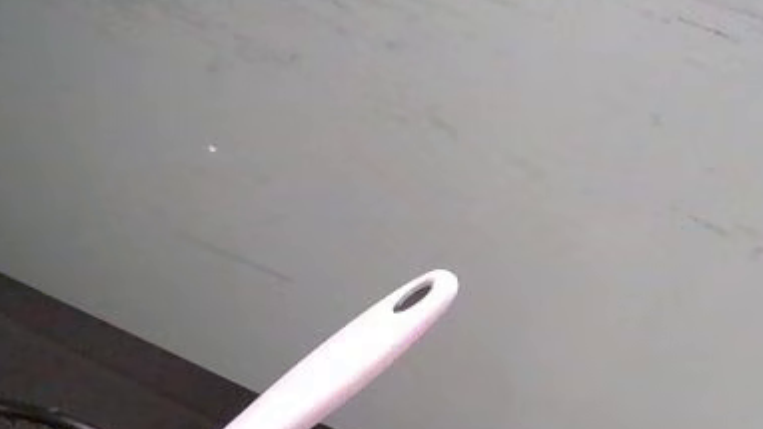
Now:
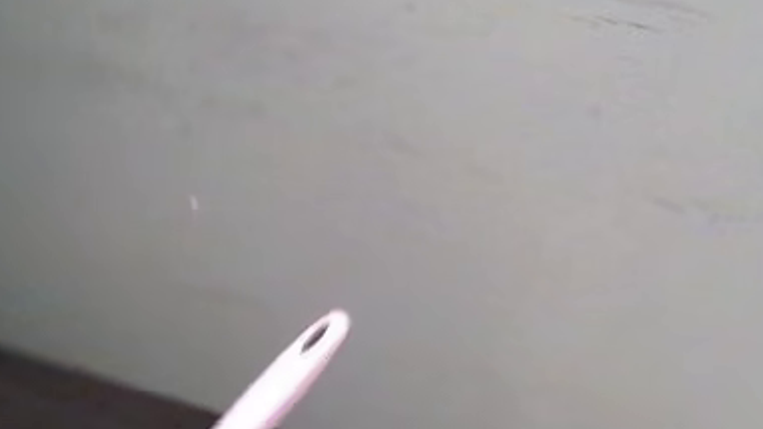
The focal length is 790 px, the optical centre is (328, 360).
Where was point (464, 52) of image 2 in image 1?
[525, 31]
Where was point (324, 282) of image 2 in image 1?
[335, 254]
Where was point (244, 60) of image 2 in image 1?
[287, 3]
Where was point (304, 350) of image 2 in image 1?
[398, 309]
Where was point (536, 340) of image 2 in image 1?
[548, 348]
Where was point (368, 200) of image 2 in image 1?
[396, 174]
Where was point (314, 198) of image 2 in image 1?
[339, 163]
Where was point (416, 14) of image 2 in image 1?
out of view
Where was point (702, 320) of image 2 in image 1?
[724, 352]
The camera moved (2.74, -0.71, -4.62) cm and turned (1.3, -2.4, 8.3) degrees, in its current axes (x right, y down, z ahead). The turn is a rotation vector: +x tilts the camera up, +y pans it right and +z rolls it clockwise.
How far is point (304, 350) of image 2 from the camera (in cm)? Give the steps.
Same point in image 1: (398, 309)
Lens distortion: small
Without the rotation = (398, 309) rotated by (-1.3, 2.4, -8.3) degrees = (424, 315)
Parallax in x = 424 - 304 = 120 px
Pixels from centre = 424 - 328 = 96 px
Depth = (focal length * move right - pixels from centre * move ahead) / parallax = (790 * 2.74 - 96 * (-4.62)) / 120 = (2164.6 - (-443.52)) / 120 = 2608.12 / 120 = 21.7 cm
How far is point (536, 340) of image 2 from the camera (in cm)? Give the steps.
Same point in image 1: (548, 348)
Lens distortion: small
Without the rotation = (548, 348) rotated by (-1.3, 2.4, -8.3) degrees = (581, 331)
Parallax in x = 581 - 536 = 45 px
Pixels from centre = 581 - 328 = 253 px
Depth = (focal length * move right - pixels from centre * move ahead) / parallax = (790 * 2.74 - 253 * (-4.62)) / 45 = (2164.6 - (-1168.86)) / 45 = 3333.46 / 45 = 74.1 cm
